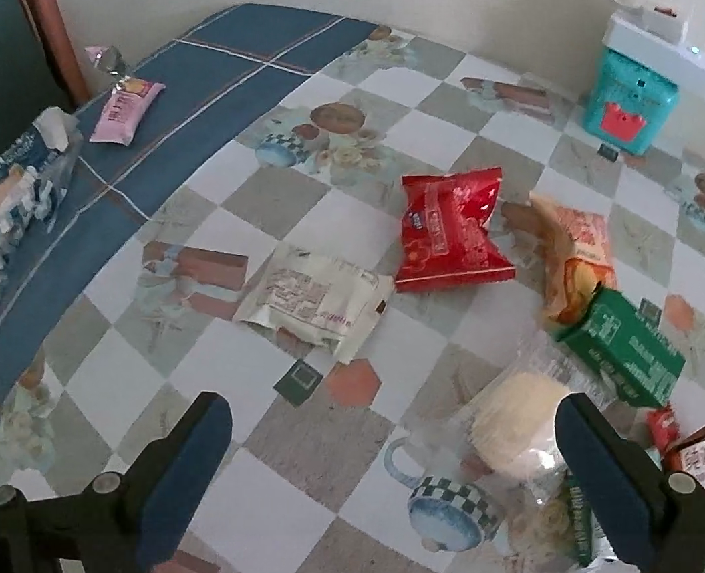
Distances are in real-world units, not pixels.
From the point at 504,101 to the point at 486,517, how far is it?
0.363 meters

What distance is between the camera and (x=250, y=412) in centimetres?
22.9

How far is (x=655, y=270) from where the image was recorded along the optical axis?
25.6cm

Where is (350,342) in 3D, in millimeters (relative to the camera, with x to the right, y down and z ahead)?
(-1, 32, 229)

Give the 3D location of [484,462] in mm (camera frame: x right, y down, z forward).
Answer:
(72, 99, 206)

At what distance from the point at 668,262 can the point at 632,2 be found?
0.827ft

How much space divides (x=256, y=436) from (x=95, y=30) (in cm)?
126.5

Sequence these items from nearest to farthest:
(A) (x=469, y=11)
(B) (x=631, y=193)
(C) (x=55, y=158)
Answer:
1. (B) (x=631, y=193)
2. (C) (x=55, y=158)
3. (A) (x=469, y=11)

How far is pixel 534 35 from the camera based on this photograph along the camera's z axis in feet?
1.155

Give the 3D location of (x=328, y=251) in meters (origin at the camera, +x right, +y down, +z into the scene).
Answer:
(-0.017, -0.024, 0.282)

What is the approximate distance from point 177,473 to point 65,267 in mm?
304

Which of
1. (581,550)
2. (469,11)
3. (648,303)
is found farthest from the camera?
(469,11)

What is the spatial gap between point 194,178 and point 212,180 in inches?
0.75

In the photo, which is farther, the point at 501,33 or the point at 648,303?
the point at 501,33

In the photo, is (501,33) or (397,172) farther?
(501,33)

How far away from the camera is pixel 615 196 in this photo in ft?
0.967

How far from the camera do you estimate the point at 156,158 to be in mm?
346

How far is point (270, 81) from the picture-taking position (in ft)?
1.294

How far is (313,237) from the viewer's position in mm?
288

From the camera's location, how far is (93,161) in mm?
356

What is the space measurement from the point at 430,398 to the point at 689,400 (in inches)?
7.43

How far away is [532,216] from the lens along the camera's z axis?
0.287m

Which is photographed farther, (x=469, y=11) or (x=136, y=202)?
(x=469, y=11)
